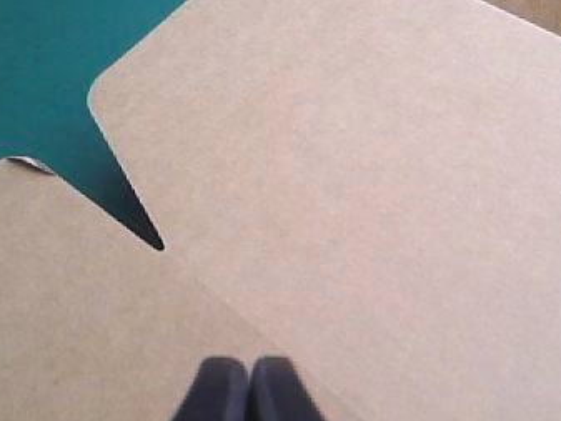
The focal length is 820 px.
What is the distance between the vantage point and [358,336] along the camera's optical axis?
298 mm

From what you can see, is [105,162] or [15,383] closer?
[15,383]

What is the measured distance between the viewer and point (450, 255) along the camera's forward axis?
31.2 cm

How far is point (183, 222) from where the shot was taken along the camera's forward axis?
33.7cm

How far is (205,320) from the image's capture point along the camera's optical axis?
12.33 inches

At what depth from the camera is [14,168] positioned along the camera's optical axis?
14.30 inches

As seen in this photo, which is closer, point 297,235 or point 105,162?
point 297,235

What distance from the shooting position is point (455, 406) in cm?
28.0

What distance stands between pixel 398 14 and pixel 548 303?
15.3cm

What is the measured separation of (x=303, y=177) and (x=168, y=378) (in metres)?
0.099

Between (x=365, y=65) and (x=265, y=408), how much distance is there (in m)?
0.282

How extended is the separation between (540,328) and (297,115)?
134 millimetres

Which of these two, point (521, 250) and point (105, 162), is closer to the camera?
point (521, 250)

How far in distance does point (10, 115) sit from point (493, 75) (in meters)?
0.246

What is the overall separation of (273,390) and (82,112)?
357mm

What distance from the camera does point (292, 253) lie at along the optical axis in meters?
0.321

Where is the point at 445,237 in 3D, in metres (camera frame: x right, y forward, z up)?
(0.062, 0.316, -0.010)

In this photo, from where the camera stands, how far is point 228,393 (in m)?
0.104

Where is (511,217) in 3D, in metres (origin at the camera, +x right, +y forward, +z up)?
(0.087, 0.314, -0.002)

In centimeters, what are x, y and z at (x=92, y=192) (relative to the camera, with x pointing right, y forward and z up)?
(-9.2, 39.6, 0.9)

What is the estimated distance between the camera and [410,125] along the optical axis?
1.128ft
